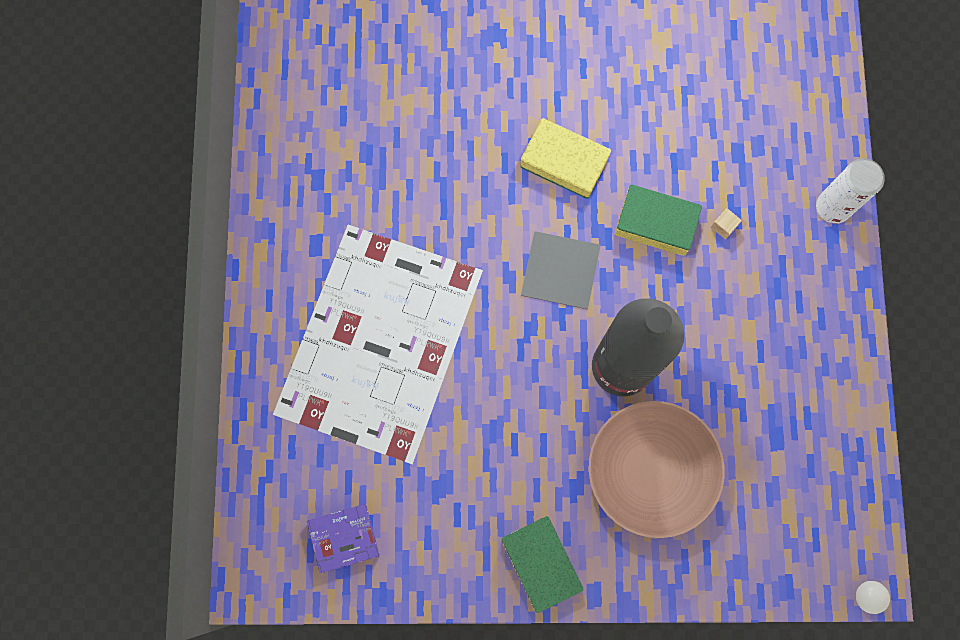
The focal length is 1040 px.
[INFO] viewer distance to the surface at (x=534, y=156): 5.0 feet
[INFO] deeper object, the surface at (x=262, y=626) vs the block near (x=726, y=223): the surface at (x=262, y=626)
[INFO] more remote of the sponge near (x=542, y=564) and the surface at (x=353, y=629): the surface at (x=353, y=629)
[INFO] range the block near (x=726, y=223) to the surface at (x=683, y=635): 3.8 feet
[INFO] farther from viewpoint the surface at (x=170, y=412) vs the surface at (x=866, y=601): the surface at (x=170, y=412)
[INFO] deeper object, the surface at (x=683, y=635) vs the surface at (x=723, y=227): the surface at (x=683, y=635)
